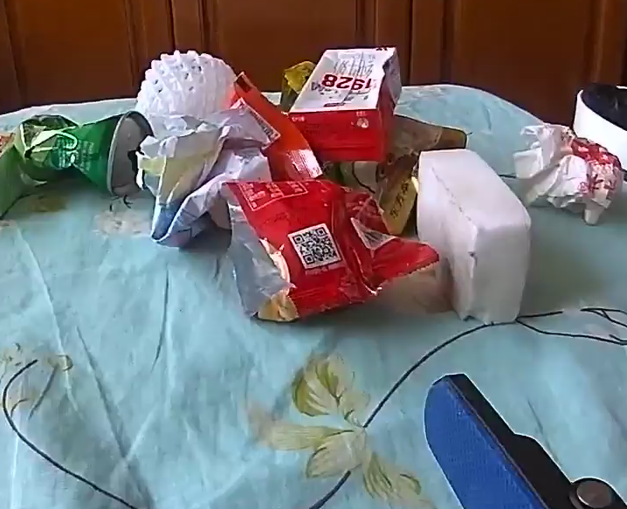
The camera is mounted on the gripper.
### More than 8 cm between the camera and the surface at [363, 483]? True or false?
true

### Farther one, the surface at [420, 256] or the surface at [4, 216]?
the surface at [4, 216]

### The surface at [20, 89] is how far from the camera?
105.5 cm

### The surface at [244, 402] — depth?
18.9 cm

